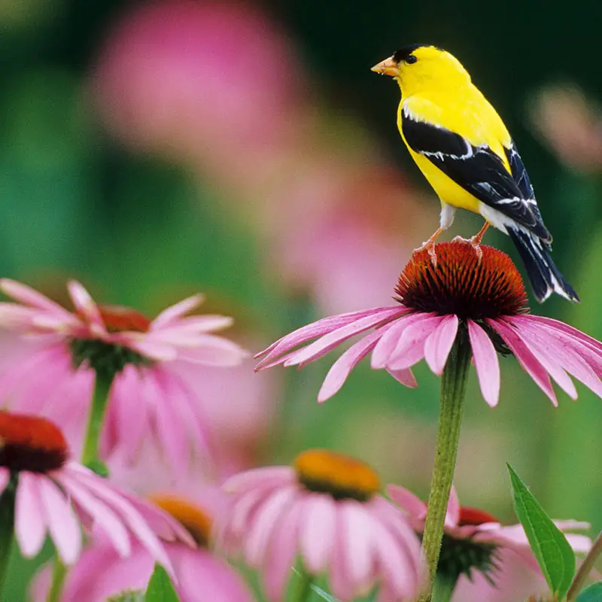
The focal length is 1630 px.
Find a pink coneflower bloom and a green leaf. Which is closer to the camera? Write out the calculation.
Pink coneflower bloom: at (481, 540), depth ≈ 67.3 cm
Green leaf: at (544, 538), depth ≈ 55.3 cm
Compare the depths: 55.3 < 67.3
Answer: green leaf
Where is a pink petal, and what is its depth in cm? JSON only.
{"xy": [320, 331], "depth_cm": 59.2}
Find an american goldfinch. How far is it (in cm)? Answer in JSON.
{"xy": [469, 159], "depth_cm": 62.6}
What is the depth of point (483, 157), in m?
0.627
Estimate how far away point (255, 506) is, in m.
0.757
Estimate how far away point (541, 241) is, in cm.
64.3
